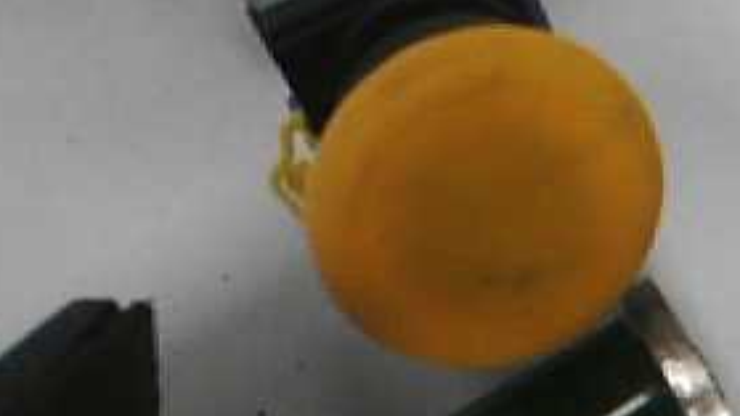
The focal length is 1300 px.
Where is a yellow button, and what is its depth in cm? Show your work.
Position in the image: (486, 170)
Endpoints: (308, 194), (661, 194)
Size in the image = 661 - 308 = 353 px
Real size ≈ 3.8 cm
Distance = focal length * real size / size in the image = 1300 * 3.8 / 353 = 14.0 cm
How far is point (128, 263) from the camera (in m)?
0.208
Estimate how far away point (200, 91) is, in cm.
20.1
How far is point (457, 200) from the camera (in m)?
0.134
